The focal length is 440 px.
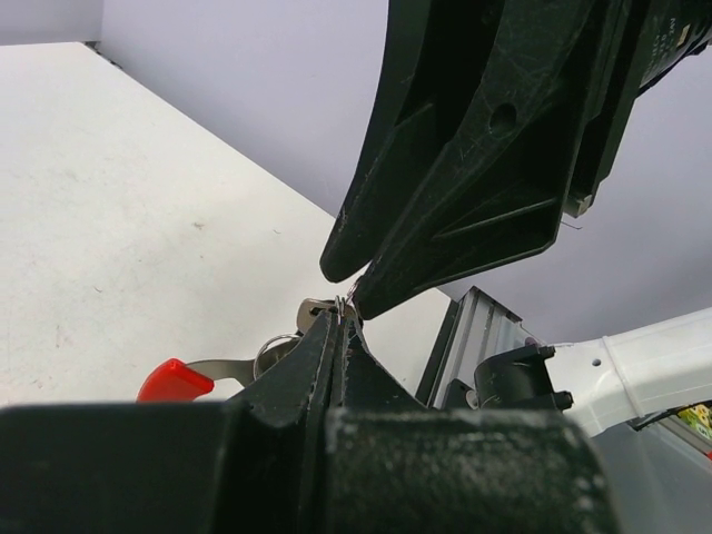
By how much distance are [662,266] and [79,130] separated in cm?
75.8

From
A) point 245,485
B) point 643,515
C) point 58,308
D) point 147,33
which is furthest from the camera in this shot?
point 147,33

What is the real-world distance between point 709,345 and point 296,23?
0.58 m

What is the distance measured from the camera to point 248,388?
0.09m

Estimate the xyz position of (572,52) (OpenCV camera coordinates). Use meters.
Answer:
(0.058, -0.058, 0.115)

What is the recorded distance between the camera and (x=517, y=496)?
0.03m

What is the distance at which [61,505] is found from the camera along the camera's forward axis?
0.03 metres

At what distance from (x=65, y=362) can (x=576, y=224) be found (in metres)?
0.59

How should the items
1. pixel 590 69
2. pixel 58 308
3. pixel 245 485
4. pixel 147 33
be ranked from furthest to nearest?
pixel 147 33 > pixel 58 308 > pixel 590 69 > pixel 245 485

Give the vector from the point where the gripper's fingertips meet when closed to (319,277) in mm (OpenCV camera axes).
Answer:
(-37, -10, 397)

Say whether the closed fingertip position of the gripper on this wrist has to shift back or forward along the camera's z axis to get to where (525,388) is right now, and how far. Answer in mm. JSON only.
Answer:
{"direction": "forward", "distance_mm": 200}

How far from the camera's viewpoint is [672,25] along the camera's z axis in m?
0.14

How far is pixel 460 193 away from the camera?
0.14 metres

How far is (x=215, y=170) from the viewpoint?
1.966ft

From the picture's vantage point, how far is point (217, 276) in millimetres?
472

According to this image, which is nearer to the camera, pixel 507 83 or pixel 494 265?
pixel 507 83

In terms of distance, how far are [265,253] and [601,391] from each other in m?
0.38

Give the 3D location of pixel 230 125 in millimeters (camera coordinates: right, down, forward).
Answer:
(-198, -236, 702)

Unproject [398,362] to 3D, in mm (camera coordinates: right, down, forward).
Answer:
(52, 104, 508)

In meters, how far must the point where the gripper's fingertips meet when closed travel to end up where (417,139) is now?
0.07

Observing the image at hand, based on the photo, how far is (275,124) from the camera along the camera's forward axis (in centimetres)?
67.2

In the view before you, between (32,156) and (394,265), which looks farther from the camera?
(32,156)

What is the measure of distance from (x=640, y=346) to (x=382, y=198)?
0.28 metres

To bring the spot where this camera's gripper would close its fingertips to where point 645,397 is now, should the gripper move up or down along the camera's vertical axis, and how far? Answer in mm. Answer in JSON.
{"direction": "down", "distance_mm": 75}

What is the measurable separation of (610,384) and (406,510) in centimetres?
35.3

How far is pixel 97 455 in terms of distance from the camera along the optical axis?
31 mm
